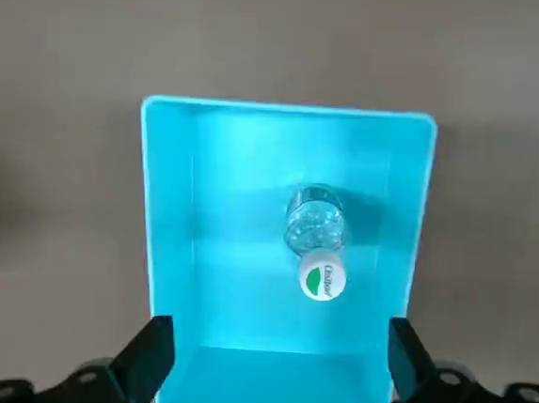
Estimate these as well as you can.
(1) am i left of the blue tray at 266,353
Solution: no
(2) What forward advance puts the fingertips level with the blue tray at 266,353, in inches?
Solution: 11.4
